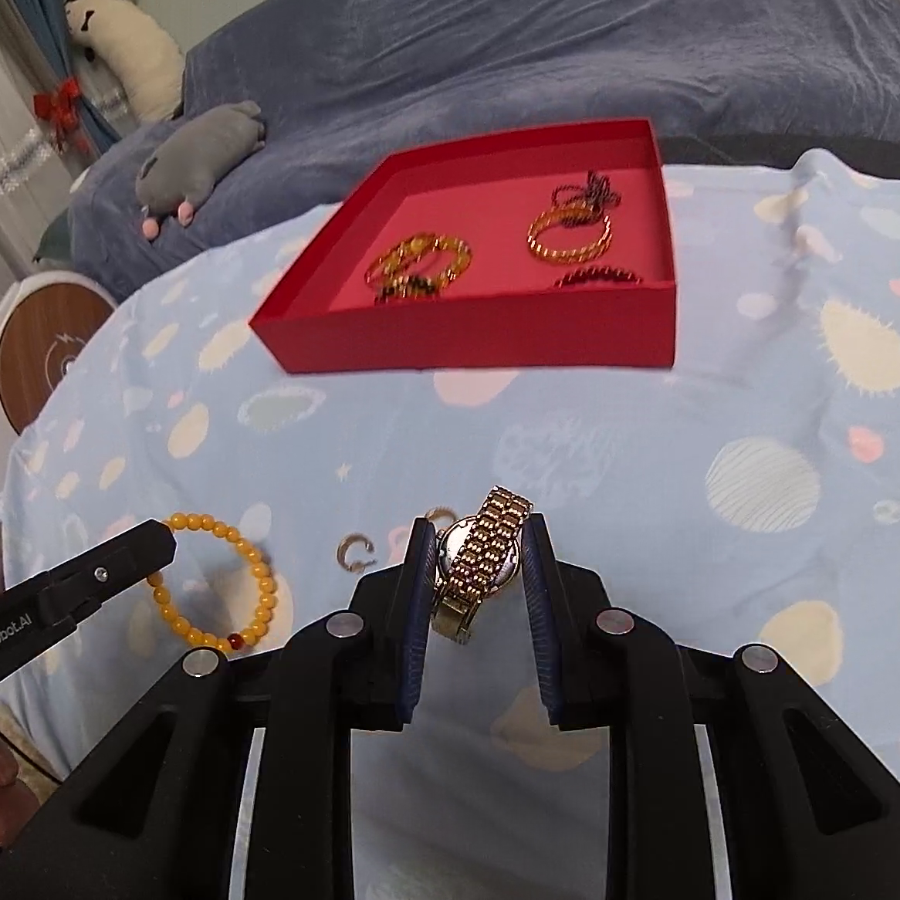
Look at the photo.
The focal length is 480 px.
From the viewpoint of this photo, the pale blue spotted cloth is fifteen centimetres away.
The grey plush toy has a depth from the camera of ninety-one centimetres.
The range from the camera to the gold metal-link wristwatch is thirteen centimetres.
